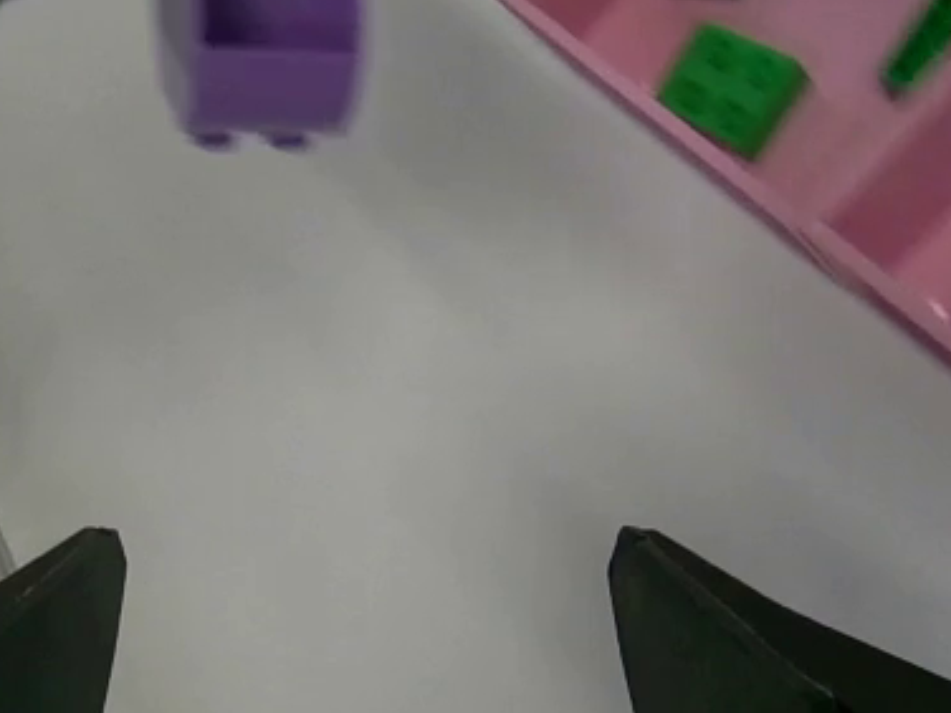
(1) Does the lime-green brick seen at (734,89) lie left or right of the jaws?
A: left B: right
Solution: B
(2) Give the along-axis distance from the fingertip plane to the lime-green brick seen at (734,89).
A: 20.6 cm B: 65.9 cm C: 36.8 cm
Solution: A
